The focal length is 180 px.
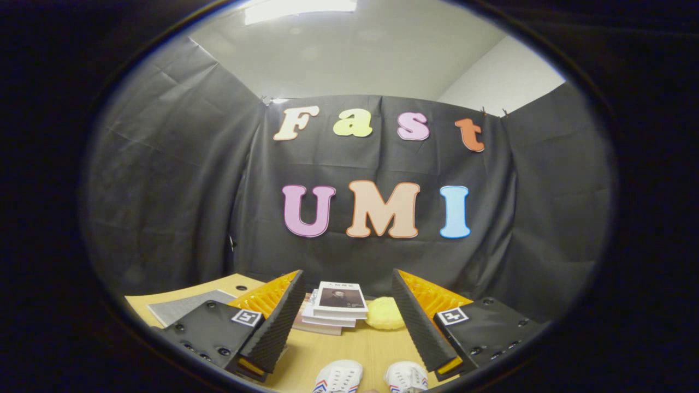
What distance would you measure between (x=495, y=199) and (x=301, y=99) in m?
1.564

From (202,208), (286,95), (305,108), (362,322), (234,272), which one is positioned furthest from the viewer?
(286,95)

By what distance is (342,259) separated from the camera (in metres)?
0.901

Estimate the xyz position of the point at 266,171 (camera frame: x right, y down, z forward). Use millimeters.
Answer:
(-557, -238, 1032)

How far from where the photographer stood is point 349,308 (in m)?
0.452

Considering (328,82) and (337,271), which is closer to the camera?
(337,271)

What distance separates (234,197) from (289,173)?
0.402 metres

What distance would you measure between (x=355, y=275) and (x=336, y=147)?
32.80 inches

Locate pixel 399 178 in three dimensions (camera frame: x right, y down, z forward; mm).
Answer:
(242, -153, 914)

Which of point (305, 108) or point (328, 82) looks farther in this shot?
point (328, 82)

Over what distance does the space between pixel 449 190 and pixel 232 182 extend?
126.7 cm

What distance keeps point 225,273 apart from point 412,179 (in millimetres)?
1252

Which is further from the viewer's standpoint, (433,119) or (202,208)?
(433,119)

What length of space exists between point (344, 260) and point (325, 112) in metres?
1.094

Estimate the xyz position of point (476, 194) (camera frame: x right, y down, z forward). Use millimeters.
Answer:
(681, -57, 826)

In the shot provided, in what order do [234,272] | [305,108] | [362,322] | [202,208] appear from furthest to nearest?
1. [305,108]
2. [234,272]
3. [202,208]
4. [362,322]

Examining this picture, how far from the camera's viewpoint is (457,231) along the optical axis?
808 mm

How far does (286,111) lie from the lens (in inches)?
44.55

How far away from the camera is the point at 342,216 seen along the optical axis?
3.054 feet

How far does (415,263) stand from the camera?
831 mm

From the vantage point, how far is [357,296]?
54.7cm

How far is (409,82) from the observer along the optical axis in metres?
1.626

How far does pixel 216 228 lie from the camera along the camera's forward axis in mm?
792
